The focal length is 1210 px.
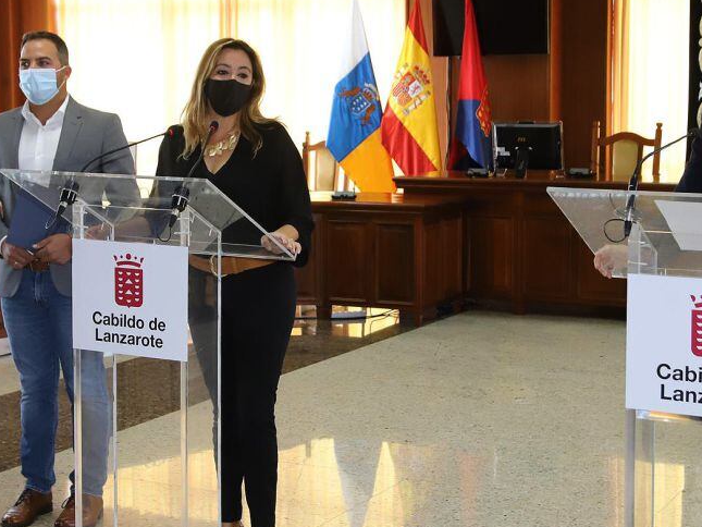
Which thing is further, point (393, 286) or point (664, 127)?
point (664, 127)

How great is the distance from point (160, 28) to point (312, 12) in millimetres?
1660

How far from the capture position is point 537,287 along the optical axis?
26.3ft

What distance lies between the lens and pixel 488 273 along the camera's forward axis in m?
8.20

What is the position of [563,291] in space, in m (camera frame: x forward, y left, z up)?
(7.93, -1.40, -0.18)

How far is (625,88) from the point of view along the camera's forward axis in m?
9.59

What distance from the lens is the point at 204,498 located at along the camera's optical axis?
297 centimetres

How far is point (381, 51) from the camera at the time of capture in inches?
411

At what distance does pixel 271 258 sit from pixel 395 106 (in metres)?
6.41

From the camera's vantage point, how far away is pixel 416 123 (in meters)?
9.12

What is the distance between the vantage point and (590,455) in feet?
15.1

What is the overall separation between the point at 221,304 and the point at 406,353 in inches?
146

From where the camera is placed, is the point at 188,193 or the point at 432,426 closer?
the point at 188,193

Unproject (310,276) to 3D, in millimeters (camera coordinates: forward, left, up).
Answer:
(8222, 272, -85)

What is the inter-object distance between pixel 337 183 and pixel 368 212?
1.62m

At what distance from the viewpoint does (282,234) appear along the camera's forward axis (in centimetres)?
297

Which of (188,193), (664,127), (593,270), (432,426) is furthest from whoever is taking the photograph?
(664,127)

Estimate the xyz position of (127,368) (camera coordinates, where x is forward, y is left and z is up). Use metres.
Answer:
(3.00, 0.55, -0.26)

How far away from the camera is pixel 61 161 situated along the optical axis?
3739 mm

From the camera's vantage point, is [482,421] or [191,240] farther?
[482,421]

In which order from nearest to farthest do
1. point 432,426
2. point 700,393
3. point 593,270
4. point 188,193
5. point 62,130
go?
point 700,393 < point 188,193 < point 62,130 < point 432,426 < point 593,270

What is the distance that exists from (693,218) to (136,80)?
392 inches

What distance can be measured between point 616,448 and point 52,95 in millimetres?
2494
